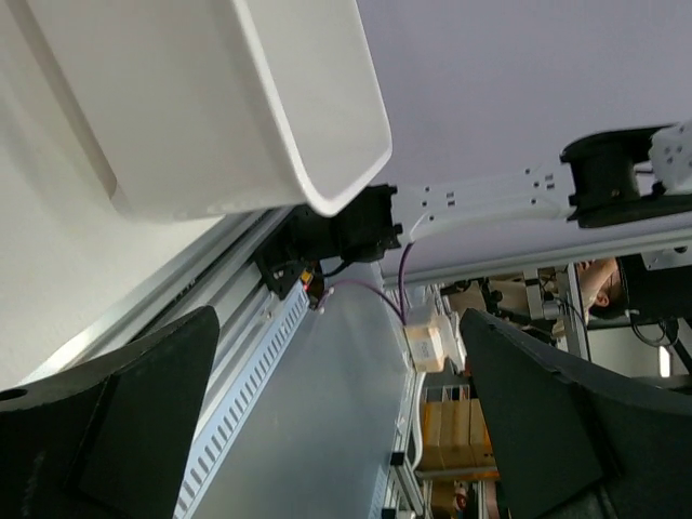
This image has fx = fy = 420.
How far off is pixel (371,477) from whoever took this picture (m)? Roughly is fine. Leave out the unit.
0.68
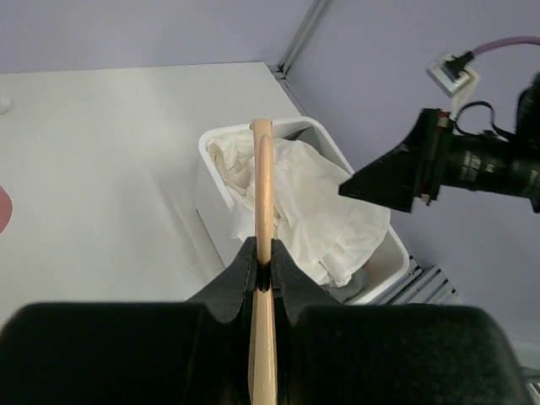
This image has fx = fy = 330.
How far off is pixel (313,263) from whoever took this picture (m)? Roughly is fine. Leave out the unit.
0.50
